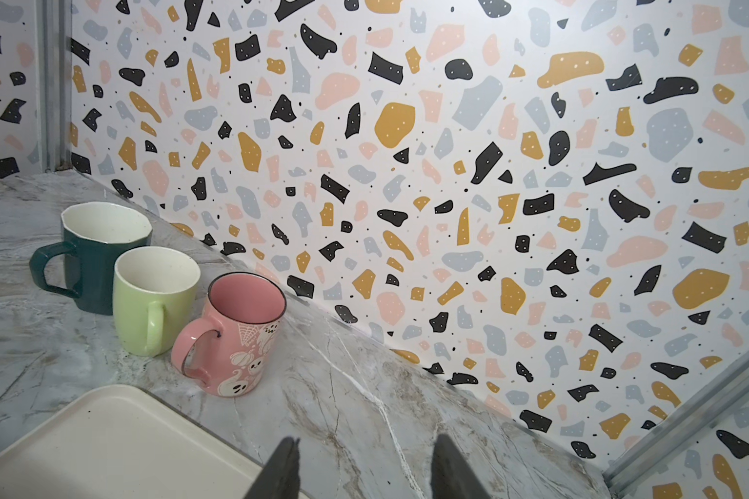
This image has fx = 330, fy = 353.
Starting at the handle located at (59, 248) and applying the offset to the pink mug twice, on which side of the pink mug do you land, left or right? right
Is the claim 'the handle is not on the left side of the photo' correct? no
